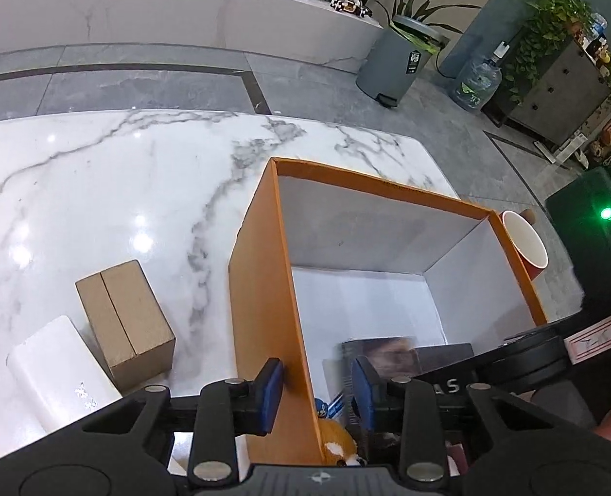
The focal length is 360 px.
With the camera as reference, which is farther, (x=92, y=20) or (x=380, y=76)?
(x=380, y=76)

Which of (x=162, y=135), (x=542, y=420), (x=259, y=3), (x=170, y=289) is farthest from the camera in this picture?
(x=259, y=3)

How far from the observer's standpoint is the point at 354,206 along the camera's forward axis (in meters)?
0.242

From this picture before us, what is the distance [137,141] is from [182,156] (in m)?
0.050

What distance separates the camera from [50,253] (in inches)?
8.57

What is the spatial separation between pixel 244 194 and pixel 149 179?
0.288 feet

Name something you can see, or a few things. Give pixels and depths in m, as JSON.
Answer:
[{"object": "marble table", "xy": [52, 198], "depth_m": 0.243}, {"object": "white box", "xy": [61, 372], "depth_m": 0.159}, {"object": "brown carton", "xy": [125, 319], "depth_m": 0.171}]

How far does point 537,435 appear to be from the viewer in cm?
5.7

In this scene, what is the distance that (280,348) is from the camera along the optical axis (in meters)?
0.150

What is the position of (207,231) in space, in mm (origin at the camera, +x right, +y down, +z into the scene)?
(-78, -14, 282)

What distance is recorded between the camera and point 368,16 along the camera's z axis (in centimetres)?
131.8

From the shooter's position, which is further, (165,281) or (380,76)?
(380,76)

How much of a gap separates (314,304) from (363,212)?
0.268 ft

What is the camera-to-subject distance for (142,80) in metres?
0.962

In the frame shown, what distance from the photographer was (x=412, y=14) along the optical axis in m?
1.390

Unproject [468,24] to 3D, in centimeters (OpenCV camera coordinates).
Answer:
(83.8, -120.9, 149.4)

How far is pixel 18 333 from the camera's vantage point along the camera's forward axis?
0.577 ft

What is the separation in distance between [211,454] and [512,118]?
2.347m
